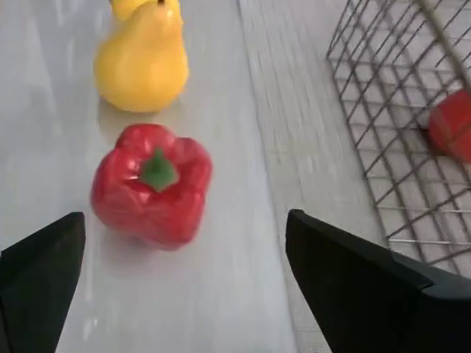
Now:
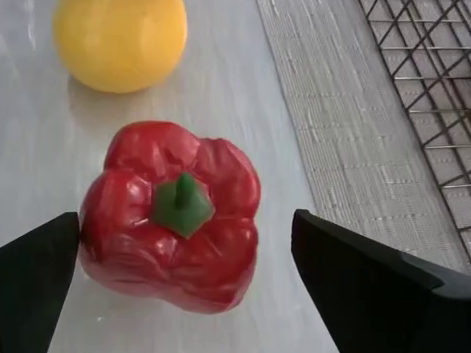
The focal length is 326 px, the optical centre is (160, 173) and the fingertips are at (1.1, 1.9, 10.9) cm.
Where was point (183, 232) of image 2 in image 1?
[156, 188]
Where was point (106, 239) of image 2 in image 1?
[108, 185]
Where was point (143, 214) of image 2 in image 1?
[133, 173]
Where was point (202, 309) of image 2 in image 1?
[167, 243]
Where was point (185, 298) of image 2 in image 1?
[155, 231]
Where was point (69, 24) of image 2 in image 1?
[104, 60]
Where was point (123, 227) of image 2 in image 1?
[119, 179]
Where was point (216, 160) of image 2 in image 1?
[185, 150]
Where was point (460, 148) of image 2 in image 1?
[401, 182]
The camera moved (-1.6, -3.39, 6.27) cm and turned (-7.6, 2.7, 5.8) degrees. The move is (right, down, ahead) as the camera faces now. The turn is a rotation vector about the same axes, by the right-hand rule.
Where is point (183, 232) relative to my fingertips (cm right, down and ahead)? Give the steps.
Match in image 1: (156, 188)
Lens distortion: small
Without the rotation = (156, 188) rotated by (7.6, -2.7, -5.8) degrees = (140, 146)
Disparity in y = 146 − 232 = -86 px
Pixels from centre = 146 − 173 = -27 px
Depth = (focal length × move down − pixels from centre × move ahead) / disparity = (326 × (-3.39) − (-27) × 6.27) / (-86) = (-1105.14 − (-169.29)) / (-86) = -935.85 / (-86) = 10.9 cm
Right of the camera = (x − centre x) × depth / focal length = (183 − 160) × 10.9 / 326 = 0.8 cm
Down from the camera = (y − centre y) × depth / focal length = (232 − 173) × 10.9 / 326 = 2.0 cm
From the fingertips = (right, down, depth) − fingertips = (0.8, 2.0, 10.9) − (1.1, 1.9, 10.9) = (-0.3, 0.1, 0.0) cm
If I closed now, would that point be between the fingertips? yes
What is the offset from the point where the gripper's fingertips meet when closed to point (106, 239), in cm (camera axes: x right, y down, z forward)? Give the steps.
Match in image 1: (108, 185)
Lens distortion: small
Without the rotation = (108, 185) rotated by (7.6, -2.7, -5.8) degrees = (91, 148)
Disparity in y = 148 − 239 = -91 px
Pixels from centre = 148 − 173 = -25 px
Depth = (focal length × move down − pixels from centre × move ahead) / disparity = (326 × (-3.39) − (-25) × 6.27) / (-91) = (-1105.14 − (-156.75)) / (-91) = -948.39 / (-91) = 10.4 cm
Right of the camera = (x − centre x) × depth / focal length = (106 − 160) × 10.4 / 326 = -1.7 cm
Down from the camera = (y − centre y) × depth / focal length = (239 − 173) × 10.4 / 326 = 2.1 cm
From the fingertips = (right, down, depth) − fingertips = (-1.7, 2.1, 10.4) − (1.1, 1.9, 10.9) = (-2.8, 0.2, -0.5) cm
If I closed now, would that point be between the fingertips? maybe
